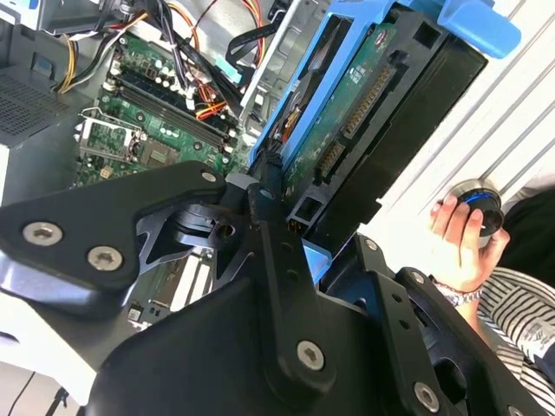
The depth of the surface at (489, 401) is 8 cm.
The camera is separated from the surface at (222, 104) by 35 cm.
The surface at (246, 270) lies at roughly 9 cm from the camera.
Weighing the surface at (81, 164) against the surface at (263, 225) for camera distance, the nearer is the surface at (263, 225).
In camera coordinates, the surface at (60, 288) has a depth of 6 cm.
